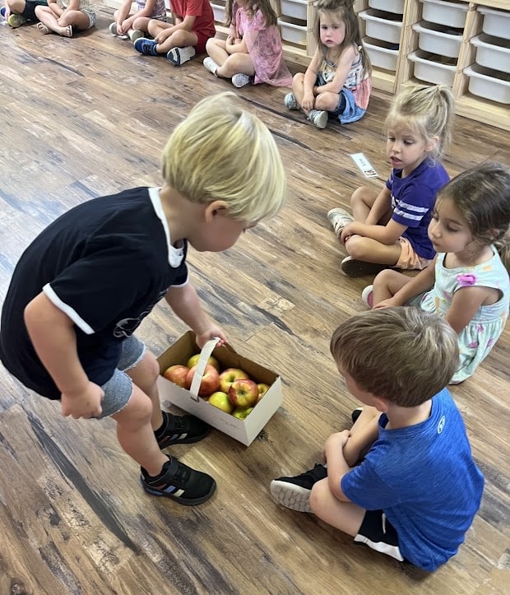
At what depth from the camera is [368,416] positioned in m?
1.32

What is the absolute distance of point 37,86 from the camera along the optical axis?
3305 mm

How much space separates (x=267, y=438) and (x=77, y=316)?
80 centimetres

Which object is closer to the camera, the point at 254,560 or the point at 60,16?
the point at 254,560

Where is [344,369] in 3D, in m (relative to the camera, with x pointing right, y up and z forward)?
(0.17, -0.14, 1.04)

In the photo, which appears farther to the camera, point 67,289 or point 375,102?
point 375,102

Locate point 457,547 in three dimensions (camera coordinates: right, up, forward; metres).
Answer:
(0.44, -0.54, 1.19)

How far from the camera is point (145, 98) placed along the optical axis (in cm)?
310

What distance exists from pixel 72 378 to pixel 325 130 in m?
2.19

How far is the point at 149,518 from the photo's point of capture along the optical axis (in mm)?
1325

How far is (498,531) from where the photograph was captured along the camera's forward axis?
4.13 feet

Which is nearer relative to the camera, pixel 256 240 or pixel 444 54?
pixel 256 240

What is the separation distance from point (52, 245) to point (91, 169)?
5.81ft

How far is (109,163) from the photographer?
8.48 feet

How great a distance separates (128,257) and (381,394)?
51 cm

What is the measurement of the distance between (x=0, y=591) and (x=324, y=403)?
0.90 meters

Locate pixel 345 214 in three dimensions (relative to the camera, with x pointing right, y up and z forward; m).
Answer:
(0.35, 0.32, 2.13)

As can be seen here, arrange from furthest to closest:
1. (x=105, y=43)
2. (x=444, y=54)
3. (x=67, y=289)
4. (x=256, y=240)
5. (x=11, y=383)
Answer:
(x=105, y=43) → (x=444, y=54) → (x=256, y=240) → (x=11, y=383) → (x=67, y=289)

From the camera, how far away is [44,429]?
1.52 metres

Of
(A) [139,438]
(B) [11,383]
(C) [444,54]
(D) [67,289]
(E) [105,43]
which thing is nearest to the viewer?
(D) [67,289]

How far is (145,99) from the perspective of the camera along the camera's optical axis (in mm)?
3094

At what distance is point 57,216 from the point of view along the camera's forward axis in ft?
7.44

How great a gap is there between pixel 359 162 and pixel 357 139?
9.1 inches
